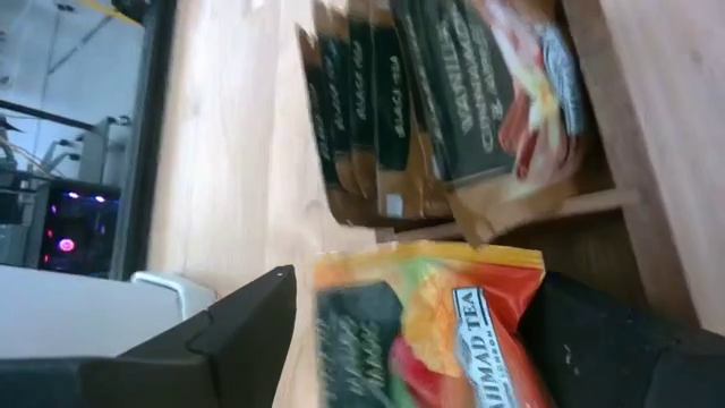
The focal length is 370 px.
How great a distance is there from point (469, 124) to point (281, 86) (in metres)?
0.193

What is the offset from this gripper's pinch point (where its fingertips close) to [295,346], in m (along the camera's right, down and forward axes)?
(-0.050, 0.059, 0.098)

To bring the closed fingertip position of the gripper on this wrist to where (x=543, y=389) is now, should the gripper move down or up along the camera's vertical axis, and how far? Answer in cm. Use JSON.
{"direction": "down", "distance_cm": 2.3}

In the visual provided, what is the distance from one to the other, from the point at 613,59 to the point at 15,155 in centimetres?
303.7

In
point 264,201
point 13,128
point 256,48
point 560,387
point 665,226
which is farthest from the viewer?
point 13,128

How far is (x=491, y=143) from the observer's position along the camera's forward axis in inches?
3.69

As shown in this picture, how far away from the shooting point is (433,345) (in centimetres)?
8.8

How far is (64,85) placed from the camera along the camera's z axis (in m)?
3.391

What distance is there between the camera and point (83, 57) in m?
3.287

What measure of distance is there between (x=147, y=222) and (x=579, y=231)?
1.116 ft

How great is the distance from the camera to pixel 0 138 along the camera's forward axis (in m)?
2.264

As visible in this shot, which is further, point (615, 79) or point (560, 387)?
point (615, 79)

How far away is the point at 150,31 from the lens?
0.369 metres

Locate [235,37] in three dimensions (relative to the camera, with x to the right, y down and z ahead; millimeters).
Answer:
(-109, -142, 304)

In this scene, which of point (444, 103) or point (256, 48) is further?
point (256, 48)

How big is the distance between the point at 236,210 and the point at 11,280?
122 mm

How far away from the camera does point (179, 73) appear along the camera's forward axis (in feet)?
1.165

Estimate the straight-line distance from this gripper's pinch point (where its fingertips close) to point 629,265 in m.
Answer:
0.081

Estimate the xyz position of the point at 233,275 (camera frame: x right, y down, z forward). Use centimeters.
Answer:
(-9.0, 4.7, 25.1)

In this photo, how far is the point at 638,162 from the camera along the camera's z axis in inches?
5.01

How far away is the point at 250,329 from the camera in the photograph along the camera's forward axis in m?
0.074

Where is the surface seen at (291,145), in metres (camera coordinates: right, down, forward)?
(-0.048, -0.040, 0.239)

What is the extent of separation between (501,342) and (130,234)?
33.3 cm

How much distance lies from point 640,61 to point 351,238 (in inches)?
5.63

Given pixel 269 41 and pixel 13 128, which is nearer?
pixel 269 41

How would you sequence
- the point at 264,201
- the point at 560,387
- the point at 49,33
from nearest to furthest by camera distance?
the point at 560,387 → the point at 264,201 → the point at 49,33

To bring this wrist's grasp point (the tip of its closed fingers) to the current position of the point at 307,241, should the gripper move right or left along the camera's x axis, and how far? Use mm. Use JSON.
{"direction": "left", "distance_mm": 44}
